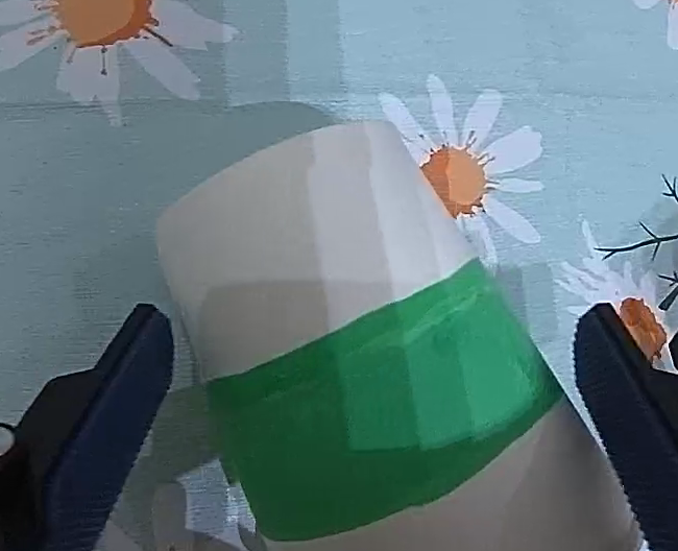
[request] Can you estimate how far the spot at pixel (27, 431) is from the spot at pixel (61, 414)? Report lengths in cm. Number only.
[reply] 0.6
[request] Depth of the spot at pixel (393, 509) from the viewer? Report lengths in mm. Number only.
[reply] 96
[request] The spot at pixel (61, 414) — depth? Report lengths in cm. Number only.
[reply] 8.6
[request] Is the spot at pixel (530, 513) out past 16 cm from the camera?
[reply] No
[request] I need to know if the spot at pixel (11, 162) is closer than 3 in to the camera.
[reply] No
